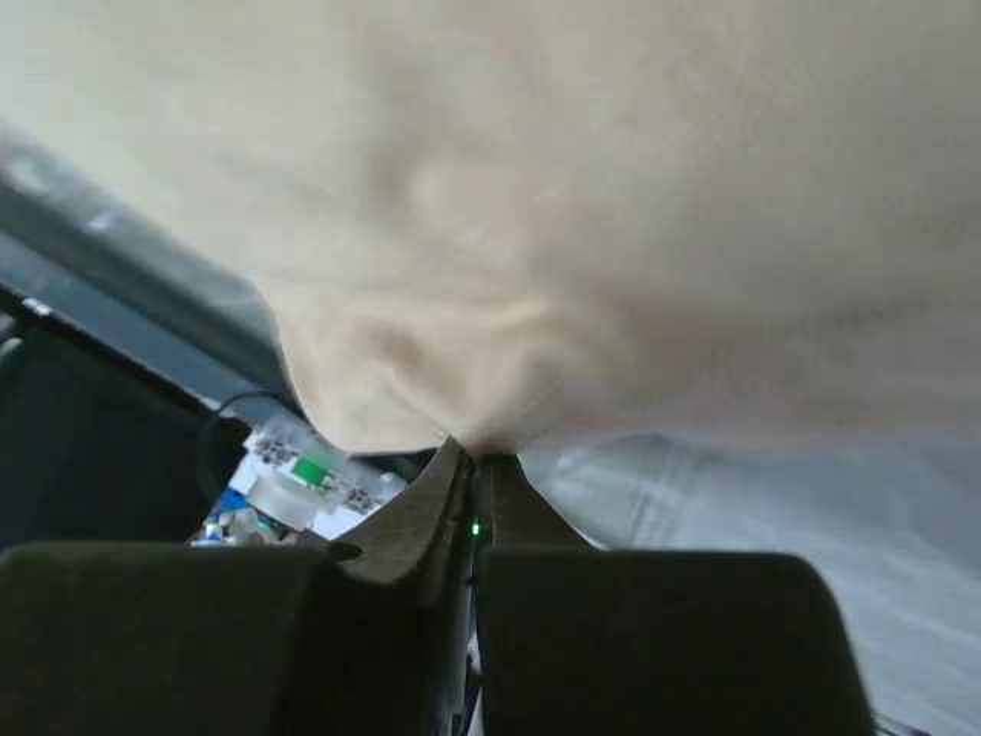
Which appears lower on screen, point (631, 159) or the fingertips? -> the fingertips
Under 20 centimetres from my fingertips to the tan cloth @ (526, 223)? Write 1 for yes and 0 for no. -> 1
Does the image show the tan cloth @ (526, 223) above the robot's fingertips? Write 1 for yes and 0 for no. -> 1
